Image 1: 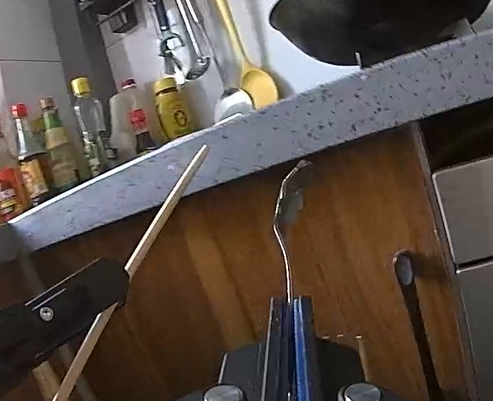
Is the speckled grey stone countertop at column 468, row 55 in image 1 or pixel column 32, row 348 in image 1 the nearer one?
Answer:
Looking at the speckled grey stone countertop at column 468, row 55 in image 1 and pixel column 32, row 348 in image 1, what sits nearer the lens is pixel column 32, row 348 in image 1.
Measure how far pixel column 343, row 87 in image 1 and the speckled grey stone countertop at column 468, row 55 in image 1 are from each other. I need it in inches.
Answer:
Taking depth into account, pixel column 343, row 87 in image 1 and the speckled grey stone countertop at column 468, row 55 in image 1 are 3.4 inches apart.
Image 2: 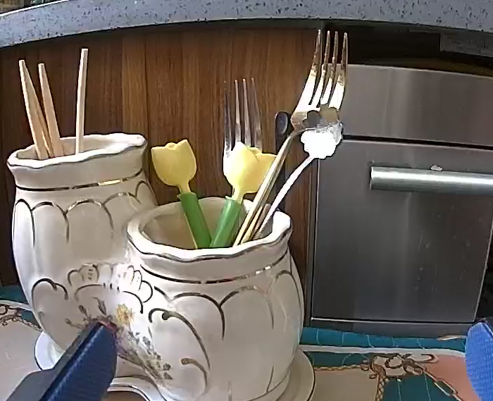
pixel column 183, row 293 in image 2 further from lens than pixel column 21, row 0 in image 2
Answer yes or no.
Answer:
no
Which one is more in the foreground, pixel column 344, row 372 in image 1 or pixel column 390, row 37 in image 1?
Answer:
Weighing pixel column 344, row 372 in image 1 against pixel column 390, row 37 in image 1 for camera distance, the nearer is pixel column 344, row 372 in image 1.
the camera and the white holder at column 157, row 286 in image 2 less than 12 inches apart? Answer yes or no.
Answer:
yes
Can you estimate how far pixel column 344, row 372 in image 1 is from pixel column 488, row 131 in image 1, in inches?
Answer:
Straight-line distance, pixel column 488, row 131 in image 1 to pixel column 344, row 372 in image 1: 11.6 inches.
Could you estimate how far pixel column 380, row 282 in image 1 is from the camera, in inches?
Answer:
Along the camera's viewing axis, pixel column 380, row 282 in image 1 is 12.8 inches out.
